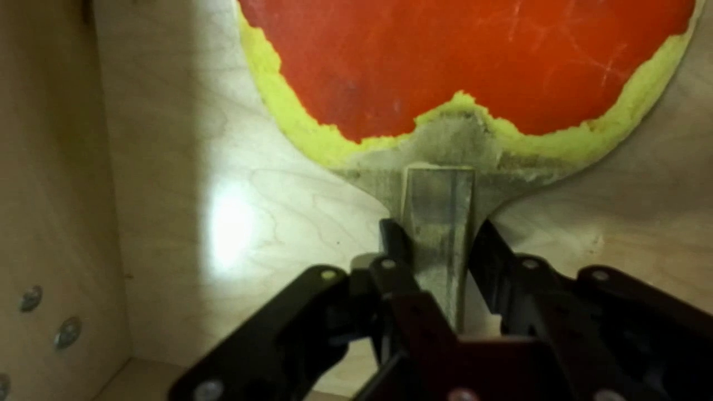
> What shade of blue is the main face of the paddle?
It is red, not blue.
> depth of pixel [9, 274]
133 millimeters
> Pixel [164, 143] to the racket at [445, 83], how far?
114 millimeters
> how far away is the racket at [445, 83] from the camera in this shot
130 millimeters
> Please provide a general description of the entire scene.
A black gripper is positioned around the handle of a worn paddle with a red face and a ragged yellow border. The paddle lies on a pale wooden surface that reflects a bright spot of light. A wooden side wall with metal fasteners is visible on the left.
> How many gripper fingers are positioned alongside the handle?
Two fingers.
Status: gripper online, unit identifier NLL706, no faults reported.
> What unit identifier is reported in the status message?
The reported unit identifier is NLL706.
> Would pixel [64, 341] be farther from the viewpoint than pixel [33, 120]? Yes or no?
yes
